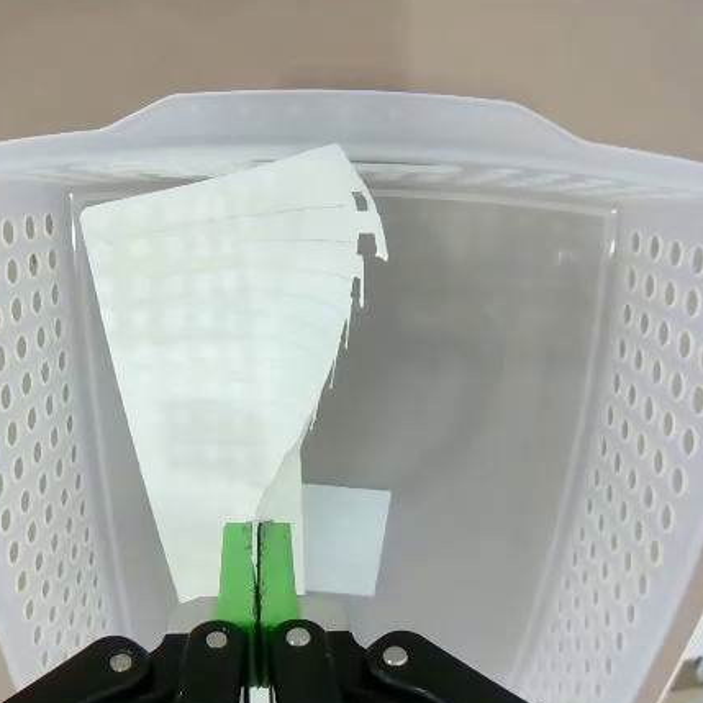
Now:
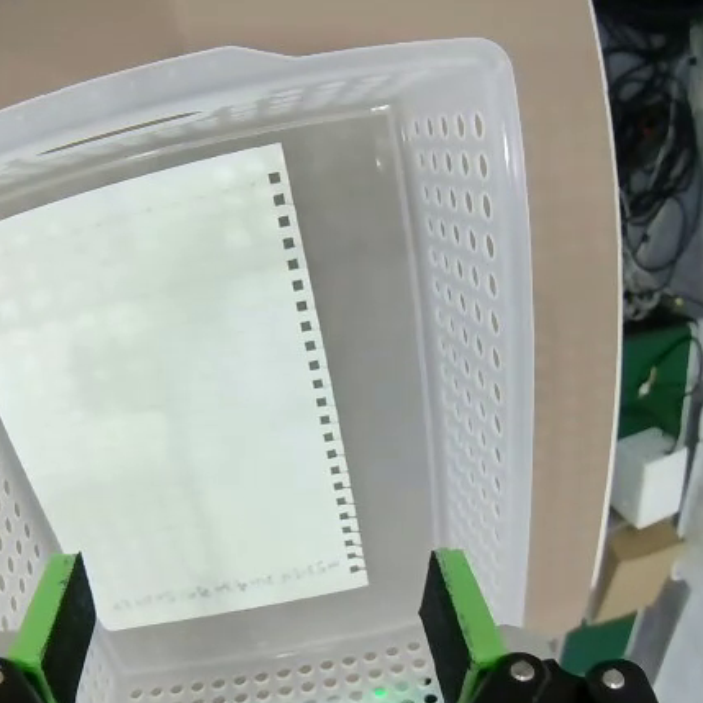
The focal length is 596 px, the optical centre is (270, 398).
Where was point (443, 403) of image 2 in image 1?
[572, 536]
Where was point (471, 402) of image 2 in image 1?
[613, 548]
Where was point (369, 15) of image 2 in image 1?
[609, 103]
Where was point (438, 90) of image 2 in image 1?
[680, 212]
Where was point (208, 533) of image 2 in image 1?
hidden
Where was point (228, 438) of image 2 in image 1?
[342, 519]
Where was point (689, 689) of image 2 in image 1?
out of view
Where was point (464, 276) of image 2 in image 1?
[653, 419]
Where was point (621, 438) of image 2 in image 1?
hidden
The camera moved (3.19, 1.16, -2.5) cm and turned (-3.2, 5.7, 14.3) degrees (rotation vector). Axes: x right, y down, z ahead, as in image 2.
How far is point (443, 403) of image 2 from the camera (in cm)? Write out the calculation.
In image 1: (572, 536)
Lens distortion: too large to triangulate
Depth by eye ≈ 24.7 cm
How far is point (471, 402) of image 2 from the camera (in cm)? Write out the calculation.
In image 1: (613, 548)
Lens distortion: too large to triangulate
Depth by eye ≈ 21.1 cm
